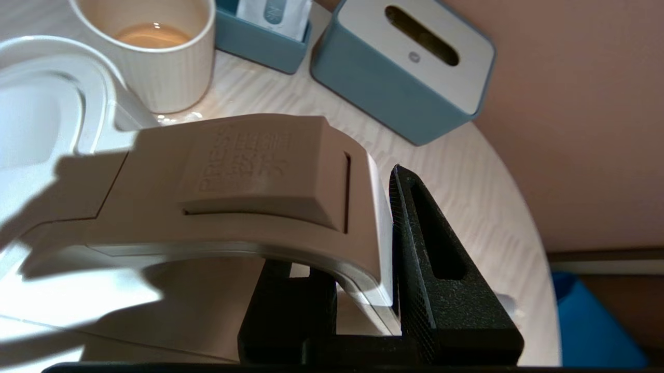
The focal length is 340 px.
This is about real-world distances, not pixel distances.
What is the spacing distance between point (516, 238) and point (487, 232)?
1.92 inches

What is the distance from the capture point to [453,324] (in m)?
0.068

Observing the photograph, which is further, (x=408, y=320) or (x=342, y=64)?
(x=342, y=64)

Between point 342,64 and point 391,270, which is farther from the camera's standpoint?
point 342,64

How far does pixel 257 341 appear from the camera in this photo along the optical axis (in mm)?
71

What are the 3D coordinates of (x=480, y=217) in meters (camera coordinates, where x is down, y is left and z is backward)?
(0.035, -0.178, -0.410)

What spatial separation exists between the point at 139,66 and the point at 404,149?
10.74 inches

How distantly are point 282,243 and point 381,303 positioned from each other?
0.034 m

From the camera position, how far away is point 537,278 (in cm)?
42.0

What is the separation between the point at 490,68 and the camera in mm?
347

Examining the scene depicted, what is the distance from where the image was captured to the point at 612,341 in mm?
621

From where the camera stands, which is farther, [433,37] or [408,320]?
[433,37]

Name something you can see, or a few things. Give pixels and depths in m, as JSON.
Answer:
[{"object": "blue-grey tissue box", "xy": [410, 77], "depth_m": 0.309}, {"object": "small blue sachet holder", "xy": [264, 36], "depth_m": 0.315}]

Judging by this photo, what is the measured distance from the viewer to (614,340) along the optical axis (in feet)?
2.054

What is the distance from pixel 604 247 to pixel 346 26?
666 mm

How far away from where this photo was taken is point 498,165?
449 millimetres

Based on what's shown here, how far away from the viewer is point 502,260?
15.98 inches

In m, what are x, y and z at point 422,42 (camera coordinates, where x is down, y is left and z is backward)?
(-0.142, -0.085, -0.323)
